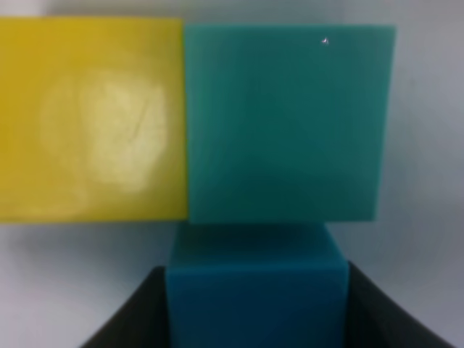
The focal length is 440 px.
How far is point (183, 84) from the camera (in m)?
0.082
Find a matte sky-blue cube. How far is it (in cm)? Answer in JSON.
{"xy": [256, 286], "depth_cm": 10.0}
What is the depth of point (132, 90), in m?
0.082
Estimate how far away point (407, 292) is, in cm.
10.0
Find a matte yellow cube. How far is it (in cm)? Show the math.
Pixel: (91, 119)
Edges: (93, 18), (93, 221)
Span in the image = 221 - 18 = 203 px
Physical span ≈ 3.8 cm
Depth = focal length × physical span / span in the image = 440 × 3.8 / 203 = 8.2 cm
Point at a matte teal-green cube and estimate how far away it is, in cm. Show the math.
Pixel: (286, 123)
Edges: (187, 124), (384, 124)
Span in the image = 384 - 187 = 197 px
Physical span ≈ 3.8 cm
Depth = focal length × physical span / span in the image = 440 × 3.8 / 197 = 8.5 cm
